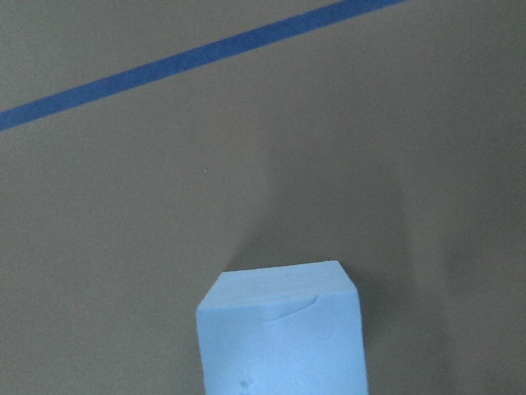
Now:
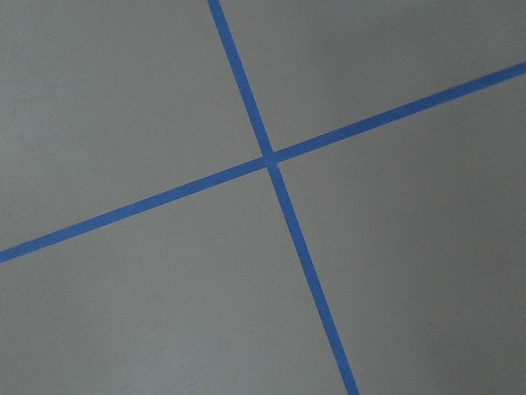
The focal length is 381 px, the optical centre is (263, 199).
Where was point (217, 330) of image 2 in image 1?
out of view
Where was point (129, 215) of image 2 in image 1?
out of view
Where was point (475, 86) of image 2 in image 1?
[221, 50]
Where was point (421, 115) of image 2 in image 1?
[133, 94]
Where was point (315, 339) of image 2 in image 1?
out of view
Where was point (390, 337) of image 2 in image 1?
out of view
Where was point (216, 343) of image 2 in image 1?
out of view
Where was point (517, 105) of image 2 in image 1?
[290, 84]
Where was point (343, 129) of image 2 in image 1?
[12, 111]
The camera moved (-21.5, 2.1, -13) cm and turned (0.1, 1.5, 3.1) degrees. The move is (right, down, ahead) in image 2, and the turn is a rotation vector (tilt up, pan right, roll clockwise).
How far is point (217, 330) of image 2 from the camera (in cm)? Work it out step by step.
In image 1: out of view, so can't triangulate
Depth ≈ 34.3 cm
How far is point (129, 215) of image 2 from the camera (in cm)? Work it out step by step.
In image 1: out of view, so can't triangulate
Depth ≈ 34.0 cm
